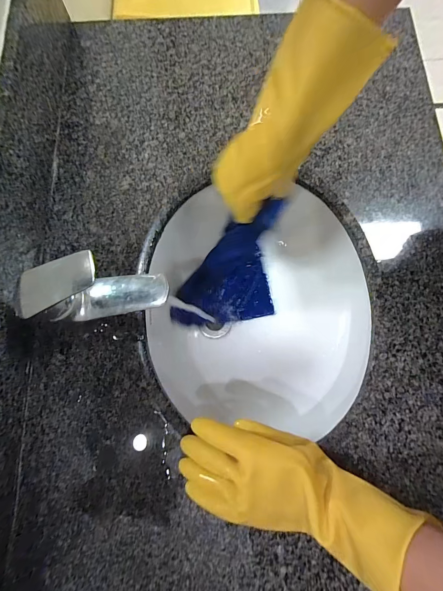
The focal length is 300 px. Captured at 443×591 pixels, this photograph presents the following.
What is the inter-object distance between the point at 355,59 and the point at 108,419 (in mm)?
462

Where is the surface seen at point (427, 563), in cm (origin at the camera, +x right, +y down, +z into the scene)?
(15.3, 20.0, 22.1)

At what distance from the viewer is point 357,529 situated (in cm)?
25.1

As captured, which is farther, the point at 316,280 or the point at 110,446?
the point at 316,280

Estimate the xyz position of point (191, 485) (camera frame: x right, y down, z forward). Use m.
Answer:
(-0.033, 0.204, 0.318)

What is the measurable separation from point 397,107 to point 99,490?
67.0 cm

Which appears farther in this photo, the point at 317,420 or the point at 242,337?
the point at 242,337

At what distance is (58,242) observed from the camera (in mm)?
411

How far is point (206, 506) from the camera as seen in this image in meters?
0.308

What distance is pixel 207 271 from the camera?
1.690 feet

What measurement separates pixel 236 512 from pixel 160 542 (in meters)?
0.104

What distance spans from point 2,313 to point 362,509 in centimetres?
41.1

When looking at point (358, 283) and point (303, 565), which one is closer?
point (303, 565)

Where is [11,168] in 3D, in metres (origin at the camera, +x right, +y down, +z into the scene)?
(-0.249, -0.150, 0.351)

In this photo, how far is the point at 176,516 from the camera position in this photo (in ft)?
1.090

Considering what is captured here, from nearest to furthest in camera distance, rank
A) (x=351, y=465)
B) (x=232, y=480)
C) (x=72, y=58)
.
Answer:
(x=232, y=480) → (x=351, y=465) → (x=72, y=58)

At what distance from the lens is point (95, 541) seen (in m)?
0.328

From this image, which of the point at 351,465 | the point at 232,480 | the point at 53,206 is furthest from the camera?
the point at 53,206

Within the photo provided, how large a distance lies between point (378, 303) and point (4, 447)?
47.5cm

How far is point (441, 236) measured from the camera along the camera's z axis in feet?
1.333

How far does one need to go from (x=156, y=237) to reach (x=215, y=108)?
0.755ft

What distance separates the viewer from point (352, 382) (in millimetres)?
460

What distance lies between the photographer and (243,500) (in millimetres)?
289
